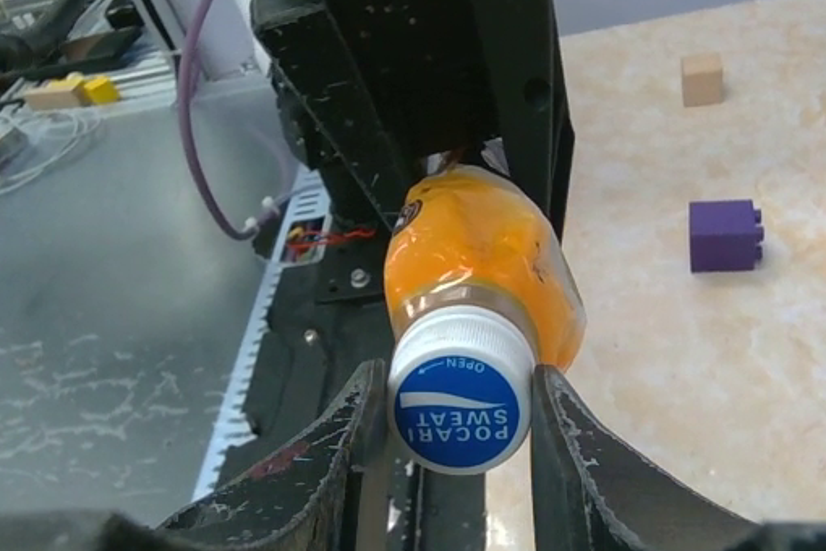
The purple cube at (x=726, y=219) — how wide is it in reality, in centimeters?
4.2 centimeters
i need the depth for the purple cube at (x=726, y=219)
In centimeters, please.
42.3 centimeters
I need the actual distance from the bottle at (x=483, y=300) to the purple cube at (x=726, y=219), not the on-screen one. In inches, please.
12.4 inches
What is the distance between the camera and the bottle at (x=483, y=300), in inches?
5.9 inches
